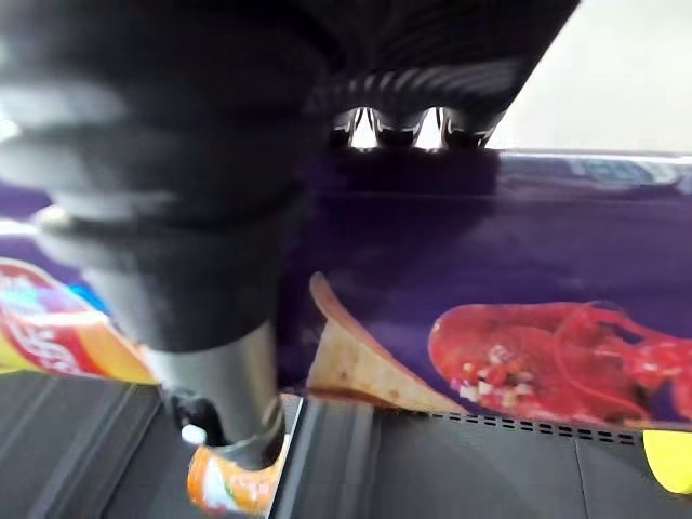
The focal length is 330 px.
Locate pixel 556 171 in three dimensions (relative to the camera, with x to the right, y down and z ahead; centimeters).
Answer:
(5.0, -2.3, 7.5)

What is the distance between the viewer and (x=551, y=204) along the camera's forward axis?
7.2cm

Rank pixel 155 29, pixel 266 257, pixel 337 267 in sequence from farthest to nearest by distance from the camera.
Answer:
1. pixel 337 267
2. pixel 266 257
3. pixel 155 29

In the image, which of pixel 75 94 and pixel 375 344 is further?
pixel 375 344

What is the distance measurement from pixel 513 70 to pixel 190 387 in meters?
0.085

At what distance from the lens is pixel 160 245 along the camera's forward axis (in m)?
0.047

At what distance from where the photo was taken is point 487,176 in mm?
76

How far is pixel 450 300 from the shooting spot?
0.077 m

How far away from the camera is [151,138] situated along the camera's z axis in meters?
0.040

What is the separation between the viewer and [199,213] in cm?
4.6

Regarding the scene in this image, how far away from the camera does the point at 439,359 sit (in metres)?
0.081

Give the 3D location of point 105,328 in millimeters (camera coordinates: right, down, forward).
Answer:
(-64, 16, 89)

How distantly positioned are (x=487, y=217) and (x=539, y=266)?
0.052 ft

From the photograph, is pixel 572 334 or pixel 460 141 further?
pixel 460 141

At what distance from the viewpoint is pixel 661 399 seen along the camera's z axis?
0.076 m

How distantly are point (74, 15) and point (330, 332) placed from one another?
0.230ft

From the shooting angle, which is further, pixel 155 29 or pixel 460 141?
pixel 460 141

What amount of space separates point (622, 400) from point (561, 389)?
0.046ft

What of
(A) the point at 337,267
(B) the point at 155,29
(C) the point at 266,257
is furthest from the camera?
(A) the point at 337,267

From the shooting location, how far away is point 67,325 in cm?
9.1

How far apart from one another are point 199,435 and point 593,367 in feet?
0.299

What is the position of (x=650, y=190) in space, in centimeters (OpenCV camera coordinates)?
(6.8, -1.8, 7.0)
